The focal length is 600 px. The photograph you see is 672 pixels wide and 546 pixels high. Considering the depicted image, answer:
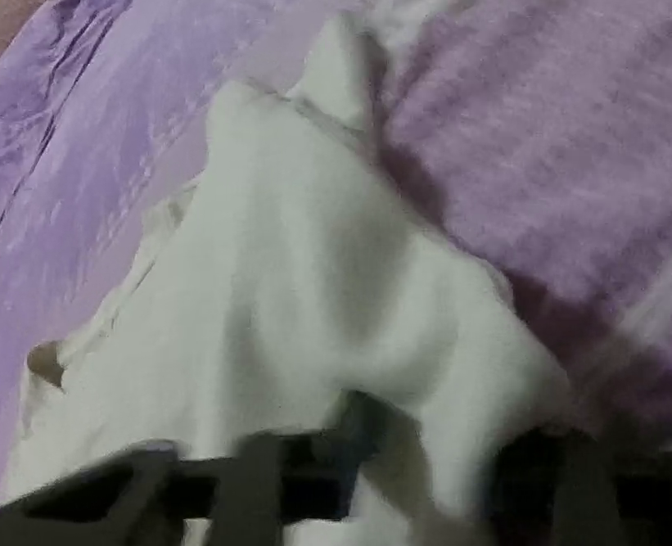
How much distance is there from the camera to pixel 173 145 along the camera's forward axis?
17.18 inches

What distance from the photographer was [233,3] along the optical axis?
0.525 meters

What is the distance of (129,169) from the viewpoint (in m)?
0.507

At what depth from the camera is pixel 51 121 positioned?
4.532 ft

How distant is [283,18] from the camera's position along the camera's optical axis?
1.287ft

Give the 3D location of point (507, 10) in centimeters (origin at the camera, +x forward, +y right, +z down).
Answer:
(19.3, 5.8, -9.2)

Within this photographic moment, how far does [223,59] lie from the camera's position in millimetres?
449

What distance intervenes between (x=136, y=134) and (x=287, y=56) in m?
0.255

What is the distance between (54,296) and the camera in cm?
53.7

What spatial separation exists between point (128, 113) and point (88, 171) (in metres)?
0.088

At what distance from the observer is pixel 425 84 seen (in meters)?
0.211

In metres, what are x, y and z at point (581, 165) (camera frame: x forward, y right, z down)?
(0.149, 0.064, -0.028)

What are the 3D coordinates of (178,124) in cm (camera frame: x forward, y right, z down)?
(45.3, -12.3, -11.4)

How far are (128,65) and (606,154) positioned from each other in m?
0.782

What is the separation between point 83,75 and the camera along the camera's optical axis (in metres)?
1.307
